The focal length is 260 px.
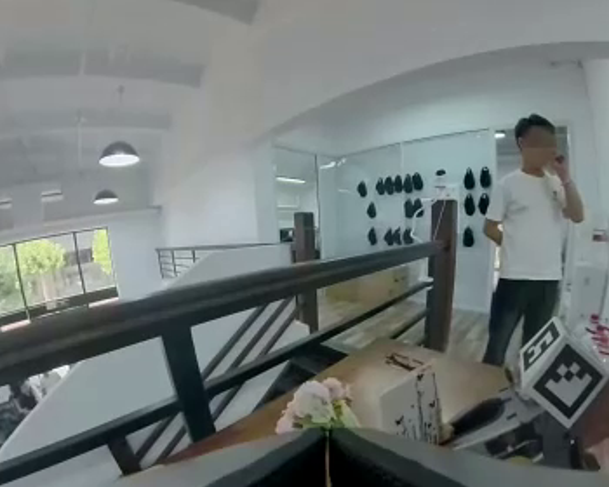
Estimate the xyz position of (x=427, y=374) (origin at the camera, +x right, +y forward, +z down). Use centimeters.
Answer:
(13.0, 23.4, 13.5)

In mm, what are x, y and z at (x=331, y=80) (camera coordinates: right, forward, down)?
(206, 2131, -1384)

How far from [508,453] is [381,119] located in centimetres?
427.6

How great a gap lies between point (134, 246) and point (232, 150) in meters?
3.684

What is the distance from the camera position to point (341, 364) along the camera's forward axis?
2.205 feet

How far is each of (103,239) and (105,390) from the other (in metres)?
5.059

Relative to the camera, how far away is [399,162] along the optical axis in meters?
3.817

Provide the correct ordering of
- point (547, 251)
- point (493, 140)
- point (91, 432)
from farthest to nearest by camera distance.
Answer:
1. point (493, 140)
2. point (547, 251)
3. point (91, 432)

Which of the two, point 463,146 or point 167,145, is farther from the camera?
point 167,145

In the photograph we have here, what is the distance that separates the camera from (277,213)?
3.732 meters

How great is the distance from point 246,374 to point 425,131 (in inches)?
151.86

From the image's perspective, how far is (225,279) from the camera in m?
0.551

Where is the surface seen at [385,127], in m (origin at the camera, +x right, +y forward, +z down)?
(1.167, 3.802, -1.761)

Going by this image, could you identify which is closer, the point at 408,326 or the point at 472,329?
the point at 408,326

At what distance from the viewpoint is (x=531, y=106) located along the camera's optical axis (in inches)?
95.07

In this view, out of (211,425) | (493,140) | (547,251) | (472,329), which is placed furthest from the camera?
(493,140)

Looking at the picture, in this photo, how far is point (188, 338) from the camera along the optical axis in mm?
481

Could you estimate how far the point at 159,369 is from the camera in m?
1.546

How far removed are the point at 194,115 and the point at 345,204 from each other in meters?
2.874

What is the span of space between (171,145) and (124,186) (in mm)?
1571

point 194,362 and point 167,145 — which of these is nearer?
point 194,362

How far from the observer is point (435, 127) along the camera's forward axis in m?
3.299

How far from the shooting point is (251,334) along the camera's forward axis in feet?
7.256
